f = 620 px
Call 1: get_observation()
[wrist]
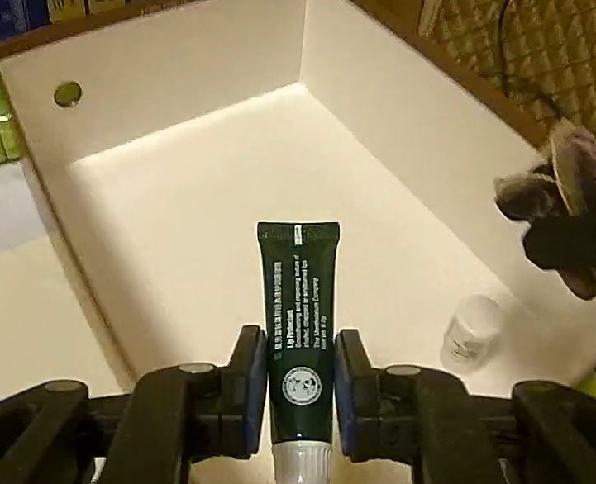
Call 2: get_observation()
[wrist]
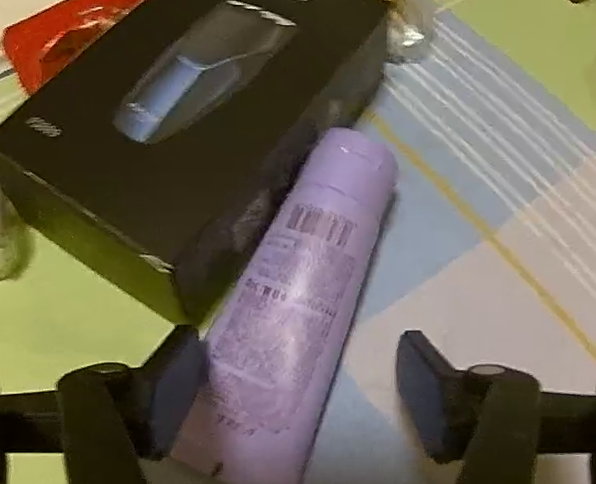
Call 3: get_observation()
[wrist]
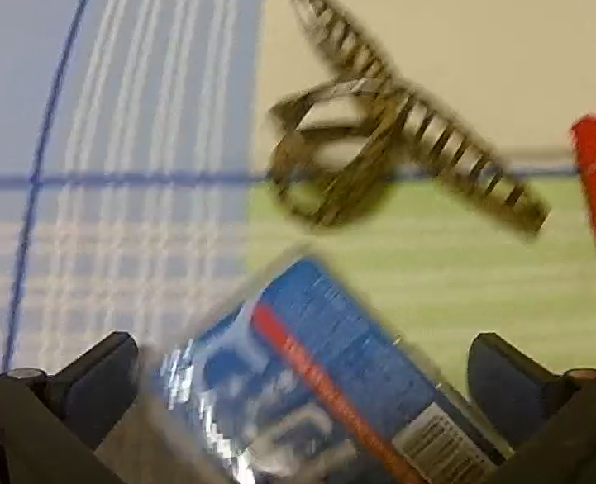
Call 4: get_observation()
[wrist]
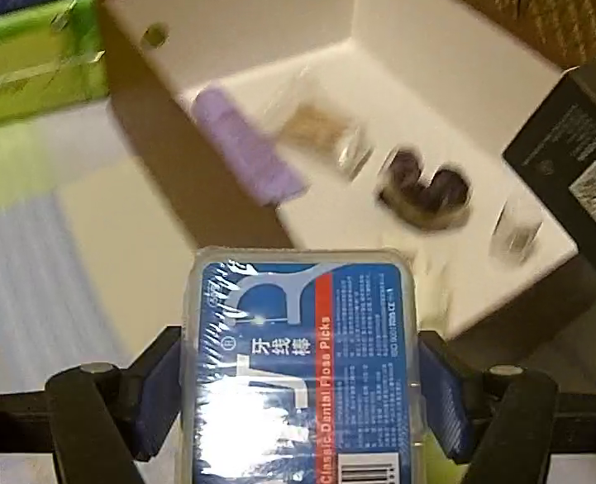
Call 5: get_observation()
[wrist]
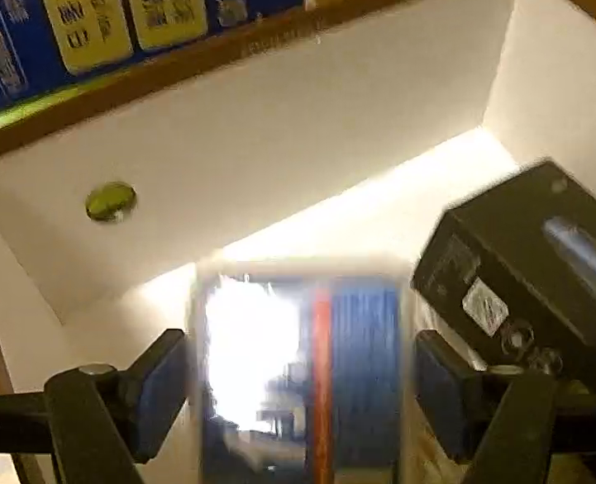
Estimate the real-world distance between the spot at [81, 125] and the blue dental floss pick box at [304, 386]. about 0.116 meters
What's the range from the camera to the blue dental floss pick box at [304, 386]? about 0.132 meters
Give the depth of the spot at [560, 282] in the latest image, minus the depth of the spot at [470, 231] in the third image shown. 0.029 meters
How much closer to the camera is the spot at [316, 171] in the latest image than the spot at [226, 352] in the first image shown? 0.078 meters
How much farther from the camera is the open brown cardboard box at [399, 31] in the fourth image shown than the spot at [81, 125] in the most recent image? 0.319 meters
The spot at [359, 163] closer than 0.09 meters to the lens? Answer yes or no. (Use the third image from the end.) no
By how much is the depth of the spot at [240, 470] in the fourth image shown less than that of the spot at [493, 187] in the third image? 0.054 meters
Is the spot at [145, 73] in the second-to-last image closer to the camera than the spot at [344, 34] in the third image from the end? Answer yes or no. no
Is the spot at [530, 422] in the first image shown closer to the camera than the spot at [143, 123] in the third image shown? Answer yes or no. yes
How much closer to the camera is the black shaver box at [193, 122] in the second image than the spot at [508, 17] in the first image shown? 0.574 meters
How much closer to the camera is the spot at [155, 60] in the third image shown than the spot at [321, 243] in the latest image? 0.082 meters
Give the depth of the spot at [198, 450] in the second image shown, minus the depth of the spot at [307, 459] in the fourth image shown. 0.030 meters
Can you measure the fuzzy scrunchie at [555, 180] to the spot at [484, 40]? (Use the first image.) about 0.663 meters
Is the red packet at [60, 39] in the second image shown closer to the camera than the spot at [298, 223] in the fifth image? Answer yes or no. yes
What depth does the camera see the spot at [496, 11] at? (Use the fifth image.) about 0.254 meters
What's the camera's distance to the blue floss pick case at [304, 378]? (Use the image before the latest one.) about 0.133 meters
